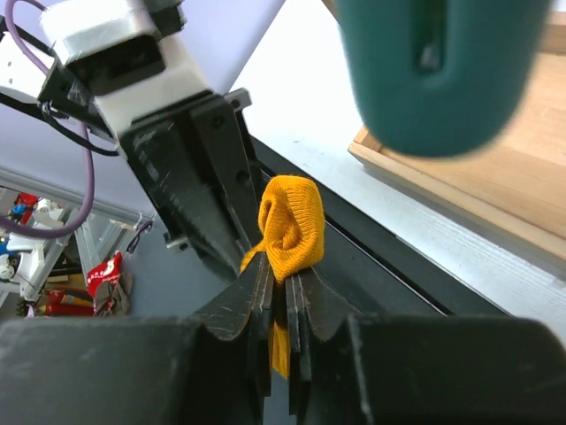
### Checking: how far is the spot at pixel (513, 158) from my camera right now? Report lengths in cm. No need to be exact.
40 centimetres

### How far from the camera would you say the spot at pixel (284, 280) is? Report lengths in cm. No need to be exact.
12 centimetres

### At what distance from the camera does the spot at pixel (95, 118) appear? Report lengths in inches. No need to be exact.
9 inches

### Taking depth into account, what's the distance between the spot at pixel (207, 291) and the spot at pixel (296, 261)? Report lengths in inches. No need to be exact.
24 inches

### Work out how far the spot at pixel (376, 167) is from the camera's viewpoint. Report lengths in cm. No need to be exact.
47 centimetres

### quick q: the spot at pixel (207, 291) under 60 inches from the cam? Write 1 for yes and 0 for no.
1

